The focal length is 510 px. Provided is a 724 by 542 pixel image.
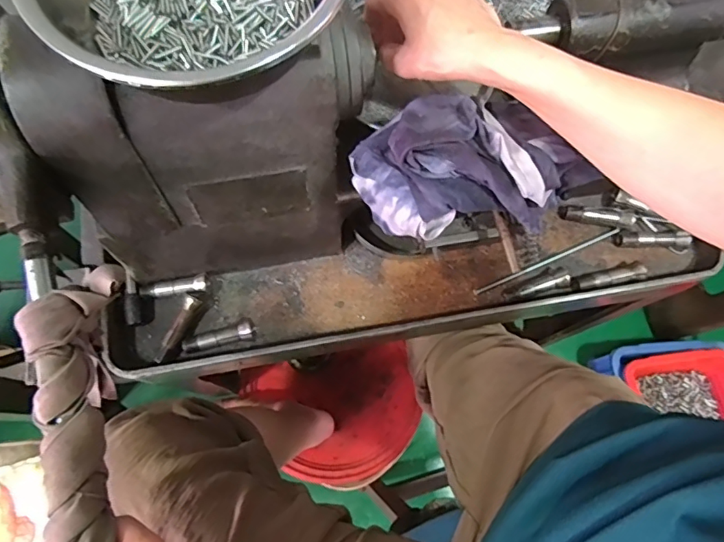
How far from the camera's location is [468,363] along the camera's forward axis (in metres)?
0.578

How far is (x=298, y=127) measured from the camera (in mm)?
374

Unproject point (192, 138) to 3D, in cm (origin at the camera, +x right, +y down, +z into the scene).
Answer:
(-12.3, -9.6, 36.5)

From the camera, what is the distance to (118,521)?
1.037 ft

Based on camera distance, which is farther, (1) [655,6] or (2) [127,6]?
(1) [655,6]

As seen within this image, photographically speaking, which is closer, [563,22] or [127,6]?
[127,6]

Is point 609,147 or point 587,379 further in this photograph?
point 587,379

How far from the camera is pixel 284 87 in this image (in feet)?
1.129

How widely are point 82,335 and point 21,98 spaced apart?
156mm

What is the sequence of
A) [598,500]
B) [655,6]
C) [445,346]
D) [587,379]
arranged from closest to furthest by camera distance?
[598,500]
[655,6]
[587,379]
[445,346]

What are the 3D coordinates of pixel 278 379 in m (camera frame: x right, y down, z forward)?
(-0.140, 0.183, 0.854)

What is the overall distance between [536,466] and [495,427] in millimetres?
49

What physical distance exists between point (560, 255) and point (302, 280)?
0.304m

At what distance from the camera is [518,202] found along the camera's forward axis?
1.204 ft

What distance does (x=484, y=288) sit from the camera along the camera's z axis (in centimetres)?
57.9

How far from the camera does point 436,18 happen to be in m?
0.344

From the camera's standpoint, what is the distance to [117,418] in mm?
445

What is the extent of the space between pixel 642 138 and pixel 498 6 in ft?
1.338

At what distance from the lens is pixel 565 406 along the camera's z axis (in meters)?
0.447

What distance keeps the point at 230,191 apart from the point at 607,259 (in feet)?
1.445

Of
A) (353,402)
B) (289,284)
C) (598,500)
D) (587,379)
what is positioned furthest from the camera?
(353,402)

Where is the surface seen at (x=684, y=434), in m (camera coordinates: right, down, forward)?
(0.210, 0.107, 0.330)

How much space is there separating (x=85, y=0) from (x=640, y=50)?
0.408 m
